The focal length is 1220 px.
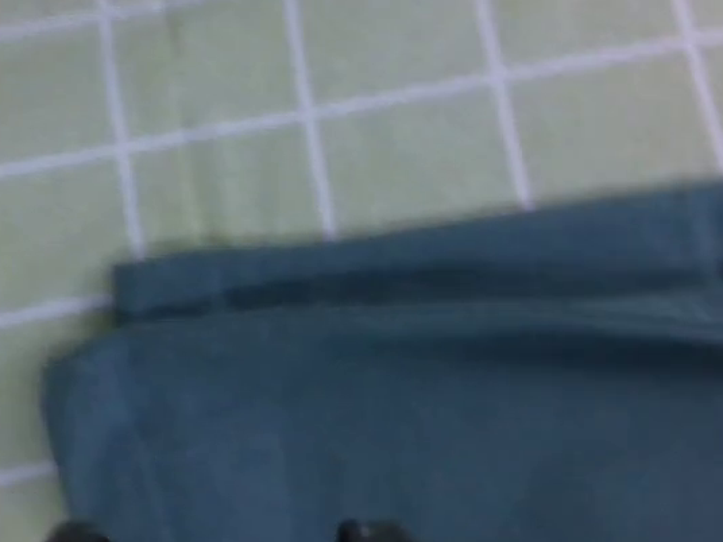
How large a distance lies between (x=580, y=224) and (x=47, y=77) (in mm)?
138

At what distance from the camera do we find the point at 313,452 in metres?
0.280

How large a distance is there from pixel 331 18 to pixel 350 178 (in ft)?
0.143

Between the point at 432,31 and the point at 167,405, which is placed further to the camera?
the point at 432,31

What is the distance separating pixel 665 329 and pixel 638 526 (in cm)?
4.5

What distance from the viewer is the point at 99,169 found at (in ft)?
0.992

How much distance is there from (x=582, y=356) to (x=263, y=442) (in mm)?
77

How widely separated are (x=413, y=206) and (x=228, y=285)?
4.9 cm

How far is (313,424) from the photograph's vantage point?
0.282m

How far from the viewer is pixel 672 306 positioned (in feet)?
0.959

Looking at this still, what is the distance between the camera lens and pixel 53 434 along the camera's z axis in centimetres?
28.4

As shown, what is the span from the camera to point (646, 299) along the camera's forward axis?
11.56 inches

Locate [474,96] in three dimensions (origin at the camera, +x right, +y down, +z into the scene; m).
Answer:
(0.028, -0.044, 0.312)

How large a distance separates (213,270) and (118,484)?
57mm

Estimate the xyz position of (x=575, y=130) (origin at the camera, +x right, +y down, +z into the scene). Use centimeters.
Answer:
(5.2, -3.5, 31.1)

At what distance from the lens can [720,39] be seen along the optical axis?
32.0 centimetres

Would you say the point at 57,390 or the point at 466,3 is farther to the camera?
the point at 466,3

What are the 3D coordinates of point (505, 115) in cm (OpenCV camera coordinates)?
(3.5, -3.9, 31.1)

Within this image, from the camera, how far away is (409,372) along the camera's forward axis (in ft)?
0.950

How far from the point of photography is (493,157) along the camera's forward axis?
1.011 ft
